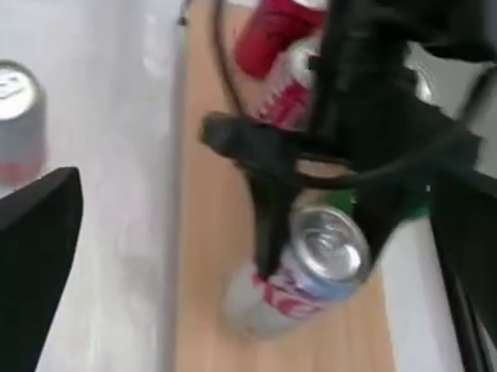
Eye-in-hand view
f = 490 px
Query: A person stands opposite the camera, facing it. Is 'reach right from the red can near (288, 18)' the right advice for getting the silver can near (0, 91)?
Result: yes
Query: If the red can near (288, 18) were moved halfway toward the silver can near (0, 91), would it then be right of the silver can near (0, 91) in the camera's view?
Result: yes
